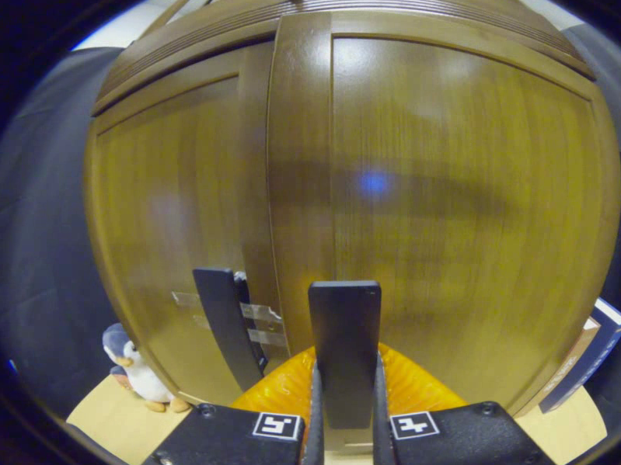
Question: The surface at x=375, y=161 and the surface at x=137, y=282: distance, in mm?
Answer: Approx. 269 millimetres.

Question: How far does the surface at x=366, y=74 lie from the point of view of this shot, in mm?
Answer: Approx. 123 millimetres.

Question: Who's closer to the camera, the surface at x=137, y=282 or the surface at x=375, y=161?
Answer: The surface at x=375, y=161.

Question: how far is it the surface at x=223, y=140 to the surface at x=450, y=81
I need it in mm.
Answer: Approx. 155 millimetres.

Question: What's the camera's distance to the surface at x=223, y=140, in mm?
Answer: Approx. 156 millimetres.

